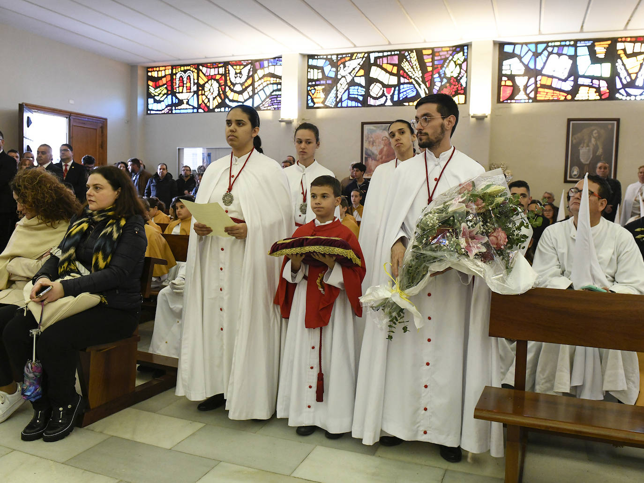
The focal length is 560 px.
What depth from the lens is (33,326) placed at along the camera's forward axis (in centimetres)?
353

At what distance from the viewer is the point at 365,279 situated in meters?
3.65

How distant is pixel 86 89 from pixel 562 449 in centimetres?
1339

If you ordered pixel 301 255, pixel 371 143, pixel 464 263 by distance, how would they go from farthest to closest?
1. pixel 371 143
2. pixel 301 255
3. pixel 464 263

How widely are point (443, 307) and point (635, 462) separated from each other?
1.45 metres

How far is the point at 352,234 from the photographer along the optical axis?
3.51m

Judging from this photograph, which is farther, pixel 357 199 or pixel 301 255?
pixel 357 199

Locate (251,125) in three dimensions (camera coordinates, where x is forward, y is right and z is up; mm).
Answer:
(3883, -490, 807)

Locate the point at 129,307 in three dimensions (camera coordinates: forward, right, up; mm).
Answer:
(3787, -1304, -448)

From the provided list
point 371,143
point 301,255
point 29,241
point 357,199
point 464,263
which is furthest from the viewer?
point 371,143

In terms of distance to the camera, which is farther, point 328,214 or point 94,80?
point 94,80

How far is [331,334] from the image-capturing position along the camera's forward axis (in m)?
3.49

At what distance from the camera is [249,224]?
12.2 ft

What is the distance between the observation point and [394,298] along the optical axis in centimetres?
287

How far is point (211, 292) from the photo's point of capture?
3820mm

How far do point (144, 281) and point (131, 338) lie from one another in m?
0.41

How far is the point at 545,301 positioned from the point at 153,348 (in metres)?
3.48

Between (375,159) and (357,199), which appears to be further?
(375,159)

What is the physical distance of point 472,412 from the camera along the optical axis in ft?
10.2

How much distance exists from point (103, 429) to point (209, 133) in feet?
37.7

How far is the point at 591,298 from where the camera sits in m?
2.82

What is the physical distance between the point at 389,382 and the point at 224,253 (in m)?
1.40

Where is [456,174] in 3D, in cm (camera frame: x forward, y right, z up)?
(325, 78, 39)
